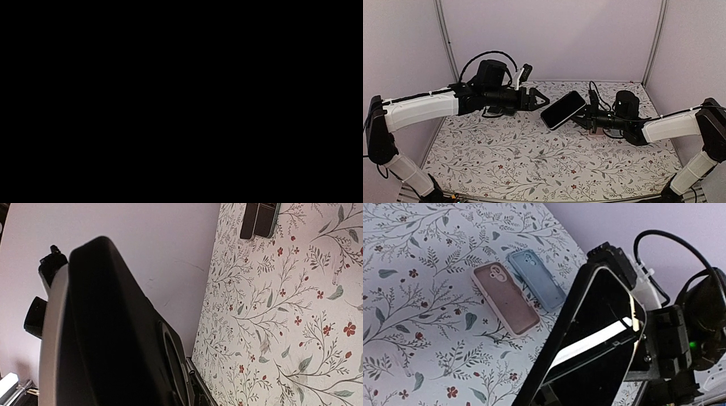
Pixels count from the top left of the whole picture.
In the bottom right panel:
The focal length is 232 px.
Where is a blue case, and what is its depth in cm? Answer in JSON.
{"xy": [536, 280], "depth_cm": 49.4}
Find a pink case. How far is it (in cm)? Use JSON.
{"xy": [505, 299], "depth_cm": 41.9}
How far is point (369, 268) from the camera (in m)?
0.289
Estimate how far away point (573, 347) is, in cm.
14.8
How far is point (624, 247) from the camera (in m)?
0.641
